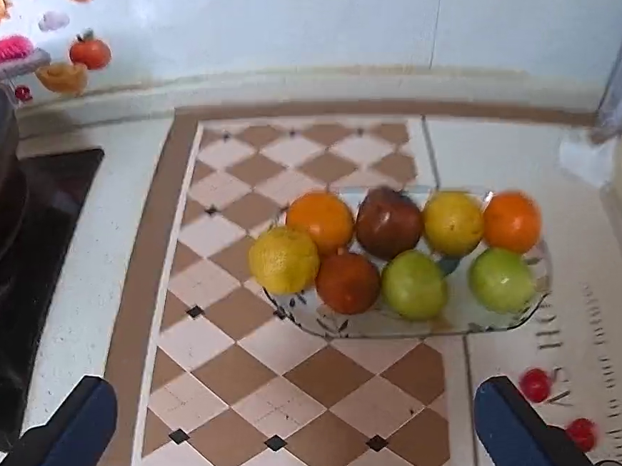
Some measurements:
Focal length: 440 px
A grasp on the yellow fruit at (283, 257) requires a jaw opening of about 56 millimeters.
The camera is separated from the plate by 385 millimeters.
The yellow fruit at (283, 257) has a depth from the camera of 342 millimeters.
